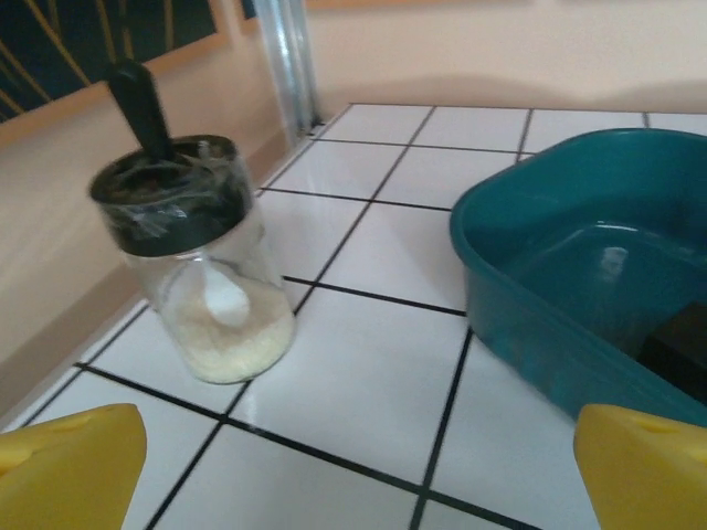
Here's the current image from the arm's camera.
the teal tub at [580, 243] left-right offset relative to the gripper ... Right by 14 centimetres
the teal tub forward separation from the jaw tips along the gripper's pointing direction ... 18 centimetres
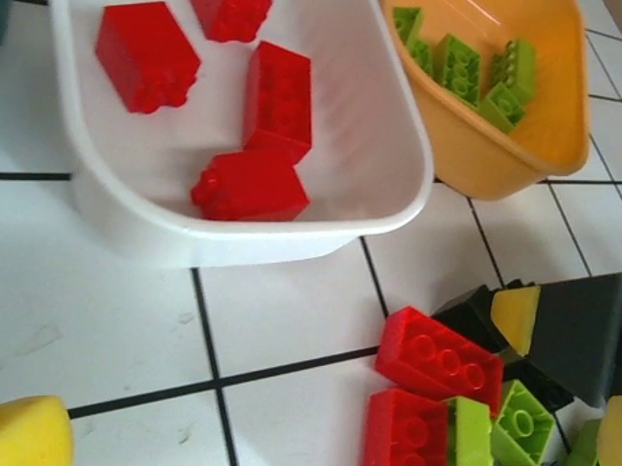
the red lego at [148, 58] left-right offset relative to the gripper ... Left by 8 centimetres
the red lego at [148, 58] forward separation from the jaw tips along the gripper's pointing direction ... 18 centimetres
